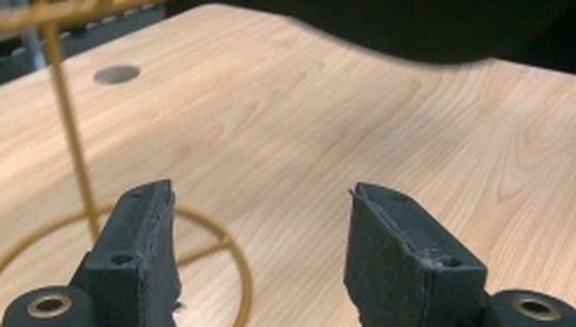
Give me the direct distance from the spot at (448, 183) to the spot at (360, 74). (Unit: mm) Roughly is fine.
190 mm.
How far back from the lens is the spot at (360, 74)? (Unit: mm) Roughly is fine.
525 mm.
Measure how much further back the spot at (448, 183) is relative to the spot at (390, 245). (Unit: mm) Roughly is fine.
285 mm.
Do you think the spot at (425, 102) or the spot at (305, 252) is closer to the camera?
The spot at (305, 252).
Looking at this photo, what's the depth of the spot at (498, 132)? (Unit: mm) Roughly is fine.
432 mm.
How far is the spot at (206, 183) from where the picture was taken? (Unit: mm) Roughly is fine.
362 mm.
